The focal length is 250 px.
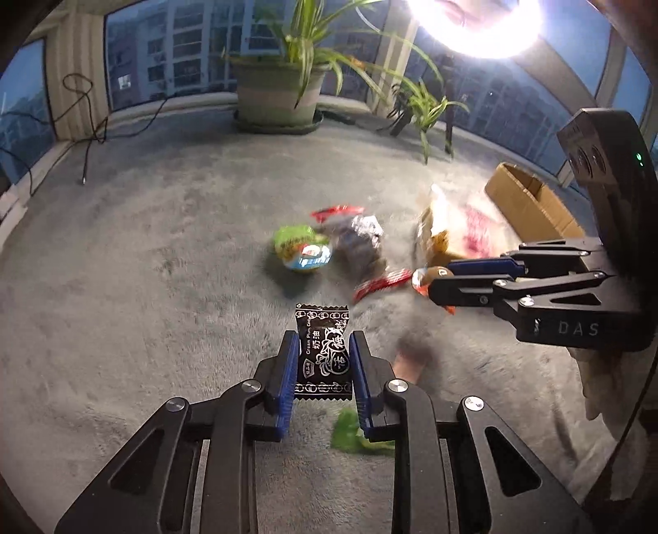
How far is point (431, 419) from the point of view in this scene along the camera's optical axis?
0.06 m

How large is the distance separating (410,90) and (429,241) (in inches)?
11.78

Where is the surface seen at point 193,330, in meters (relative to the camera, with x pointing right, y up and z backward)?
(-0.087, -0.038, -0.150)

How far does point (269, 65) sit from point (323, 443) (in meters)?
0.39

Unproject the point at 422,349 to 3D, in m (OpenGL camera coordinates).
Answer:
(0.072, -0.056, -0.169)

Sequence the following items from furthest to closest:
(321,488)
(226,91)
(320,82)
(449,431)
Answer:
1. (226,91)
2. (320,82)
3. (321,488)
4. (449,431)

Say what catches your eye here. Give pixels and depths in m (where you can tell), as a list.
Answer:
- carpet (164,246): 0.186 m
- ring light (477,24)

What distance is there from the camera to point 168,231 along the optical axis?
19.6 centimetres

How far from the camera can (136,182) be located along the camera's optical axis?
9.23 inches

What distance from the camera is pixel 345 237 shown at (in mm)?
201

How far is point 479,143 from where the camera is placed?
54.9 centimetres

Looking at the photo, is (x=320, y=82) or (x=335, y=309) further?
(x=320, y=82)

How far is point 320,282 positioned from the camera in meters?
0.19

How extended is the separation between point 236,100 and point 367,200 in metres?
0.39

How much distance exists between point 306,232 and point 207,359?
0.12m

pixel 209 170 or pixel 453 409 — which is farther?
pixel 209 170

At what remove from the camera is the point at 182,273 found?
0.571 feet

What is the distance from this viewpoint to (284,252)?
0.596 ft
